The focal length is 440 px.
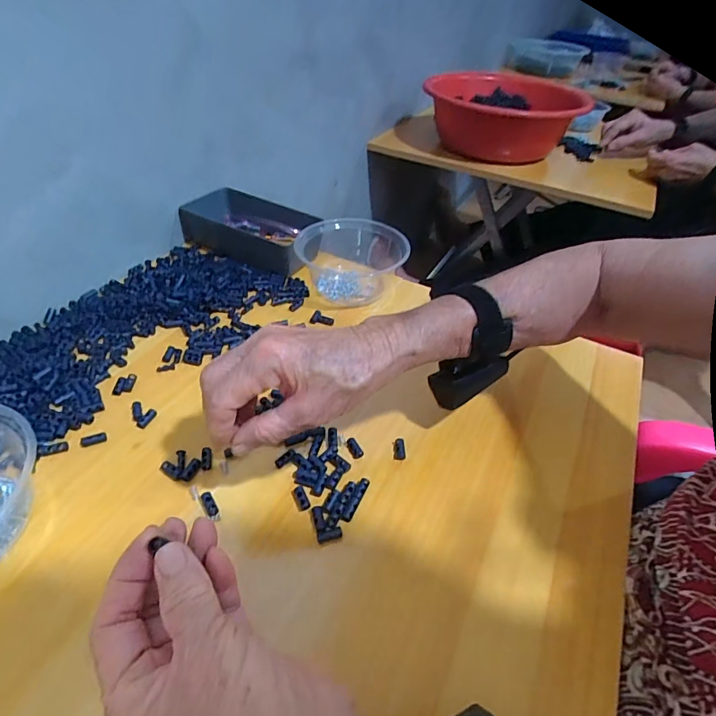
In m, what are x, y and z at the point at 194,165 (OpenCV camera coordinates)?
(-0.307, -0.361, 0.827)

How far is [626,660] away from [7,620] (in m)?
0.392

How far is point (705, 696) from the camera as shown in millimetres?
225

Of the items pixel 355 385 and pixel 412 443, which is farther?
pixel 412 443

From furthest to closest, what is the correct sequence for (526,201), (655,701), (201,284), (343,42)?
(526,201) > (343,42) > (201,284) > (655,701)

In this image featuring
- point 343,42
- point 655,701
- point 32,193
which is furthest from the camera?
point 343,42

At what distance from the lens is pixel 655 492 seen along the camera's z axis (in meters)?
0.428

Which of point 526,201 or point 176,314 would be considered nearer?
point 176,314

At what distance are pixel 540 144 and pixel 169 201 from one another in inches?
30.29

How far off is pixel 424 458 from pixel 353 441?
64 millimetres

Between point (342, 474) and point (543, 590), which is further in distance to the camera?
point (342, 474)

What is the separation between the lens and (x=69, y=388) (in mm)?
406

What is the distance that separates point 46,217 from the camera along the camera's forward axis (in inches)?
17.77

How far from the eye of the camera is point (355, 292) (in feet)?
1.799

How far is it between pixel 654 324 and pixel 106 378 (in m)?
0.482

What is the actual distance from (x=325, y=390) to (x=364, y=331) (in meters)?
0.053

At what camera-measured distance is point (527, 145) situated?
936 millimetres

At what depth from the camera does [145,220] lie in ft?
1.830

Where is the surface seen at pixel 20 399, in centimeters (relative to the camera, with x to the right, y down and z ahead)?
(-29.7, 3.7, 38.8)

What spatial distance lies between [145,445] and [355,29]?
2.239 ft

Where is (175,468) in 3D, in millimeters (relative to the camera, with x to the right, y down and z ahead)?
(-147, 89, 356)

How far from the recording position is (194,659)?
17.5 cm

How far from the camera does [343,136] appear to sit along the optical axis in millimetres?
1030
